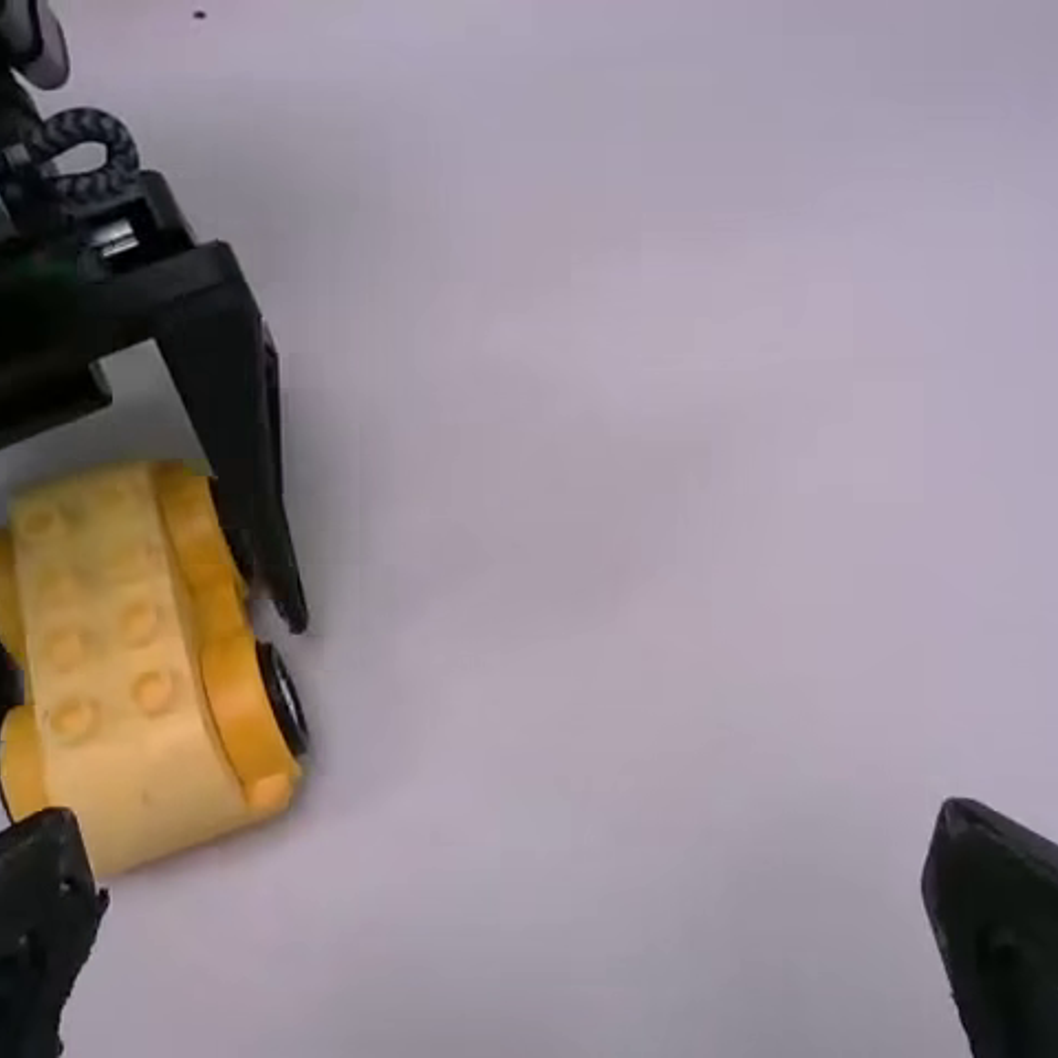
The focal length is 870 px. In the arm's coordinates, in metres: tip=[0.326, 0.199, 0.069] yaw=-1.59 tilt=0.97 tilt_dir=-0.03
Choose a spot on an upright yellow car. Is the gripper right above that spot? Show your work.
Upright yellow car: at (117, 662)
Where the gripper would land: (505, 941)
Offset right in the picture: about -0.079 m
Offset up in the picture: about 0.048 m
Picture right, in the arm's axes = (cos(yaw), sin(yaw)) = (cos(-1.59), sin(-1.59)) = (-0.019, -1.000)
Picture up, in the arm's axes = (-sin(yaw), cos(yaw)) = (1.000, -0.019)
Move = offset right * picture right + offset up * picture up = -0.079 * (-0.019, -1.000) + 0.048 * (1.000, -0.019) = (0.050, 0.078) m
Target = tip + move = (0.326, 0.199) + (0.050, 0.078) = (0.376, 0.277) m
Length of the move = sqrt(0.050^2 + 0.078^2) = 0.093 m
Lined up (within 0.02 m)? 0.093 >= 0.02, so no
